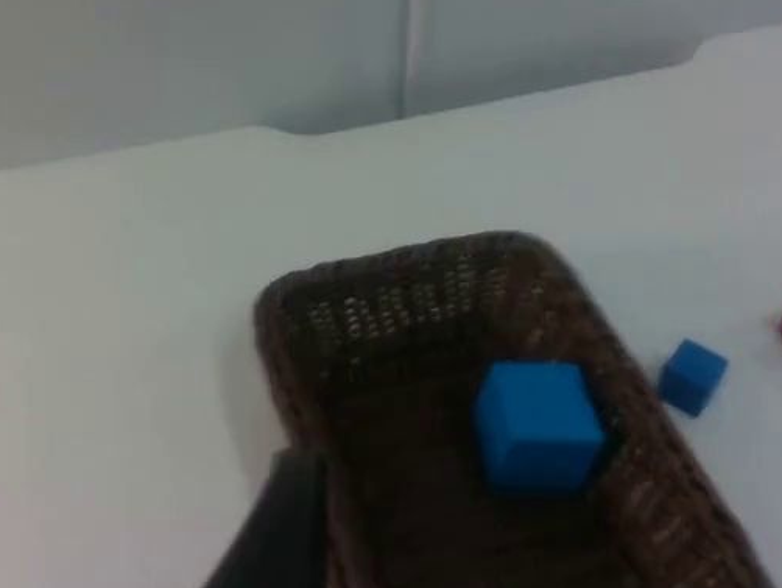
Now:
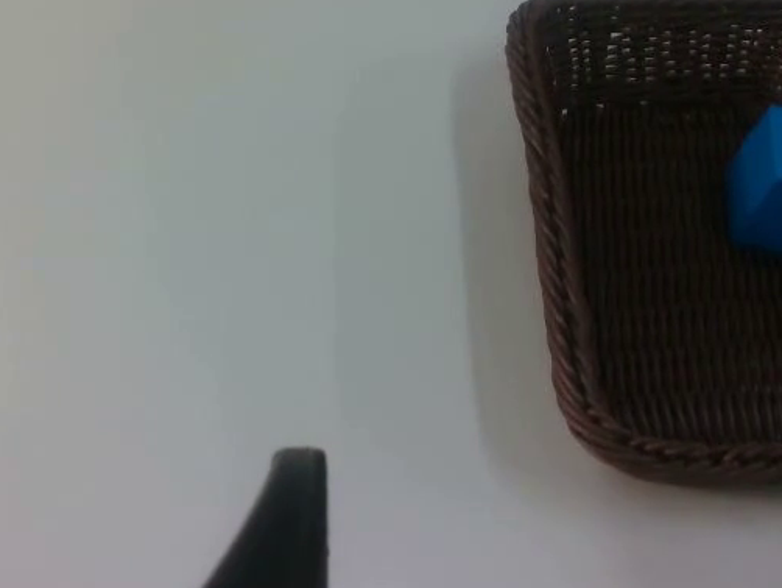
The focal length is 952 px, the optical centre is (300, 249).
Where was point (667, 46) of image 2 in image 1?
[397, 300]
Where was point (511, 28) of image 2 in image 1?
[256, 320]
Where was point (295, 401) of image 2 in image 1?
out of view
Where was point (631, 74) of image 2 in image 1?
[374, 329]
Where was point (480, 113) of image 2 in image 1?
[247, 388]
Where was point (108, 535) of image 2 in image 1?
out of view
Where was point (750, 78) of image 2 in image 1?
[475, 313]
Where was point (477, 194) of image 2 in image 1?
[258, 482]
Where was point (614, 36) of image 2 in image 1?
[351, 301]
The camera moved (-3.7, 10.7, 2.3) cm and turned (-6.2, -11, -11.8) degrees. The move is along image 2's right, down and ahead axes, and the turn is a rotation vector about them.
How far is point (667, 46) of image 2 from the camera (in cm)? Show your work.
Same point in image 1: (397, 300)
Lens distortion: small
Corrected for the turn = (397, 300) rotated by (6.2, 11, 11.8) degrees = (584, 236)
Disparity in y = 236 - 46 = 190 px
Pixels from centre = 236 - 249 = -13 px
Depth = (focal length × move down - pixels from centre × move ahead) / disparity = (952 × 10.7 - (-13) × 2.3) / 190 = (10186.4 - (-29.9)) / 190 = 10216.3 / 190 = 53.8 cm
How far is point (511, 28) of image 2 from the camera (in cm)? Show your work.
Same point in image 1: (256, 320)
Lens distortion: small
Corrected for the turn = (256, 320) rotated by (6.2, 11, 11.8) degrees = (435, 226)
Disparity in y = 226 - 28 = 198 px
Pixels from centre = 226 - 249 = -23 px
Depth = (focal length × move down - pixels from centre × move ahead) / disparity = (952 × 10.7 - (-23) × 2.3) / 198 = (10186.4 - (-52.9)) / 198 = 10239.3 / 198 = 51.7 cm
